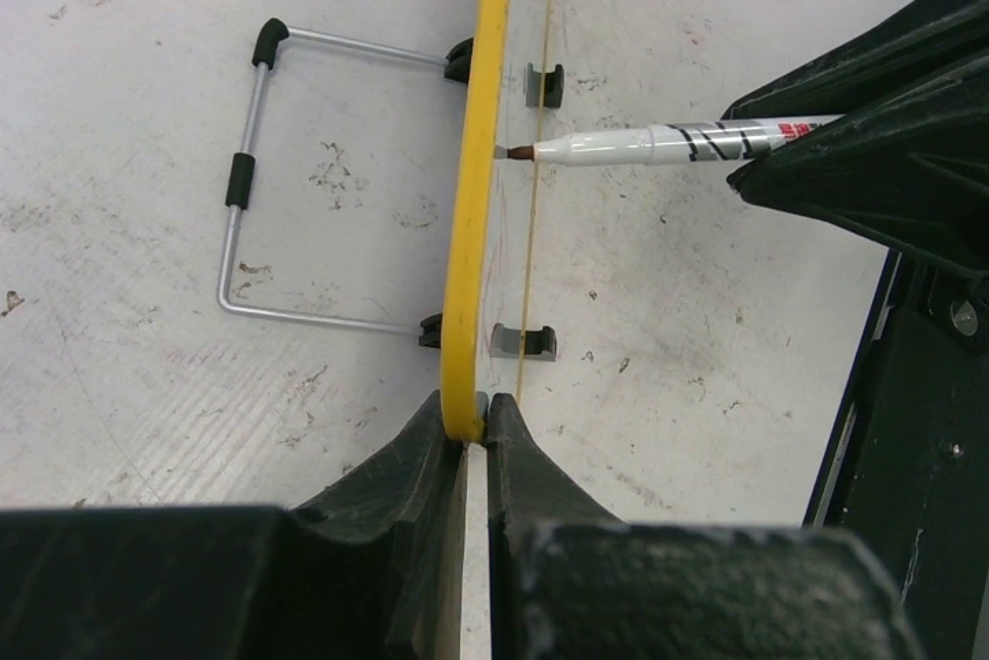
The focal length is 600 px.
The straight-line distance between the gripper tips and the whiteboard @ (477, 205) is 64 mm.
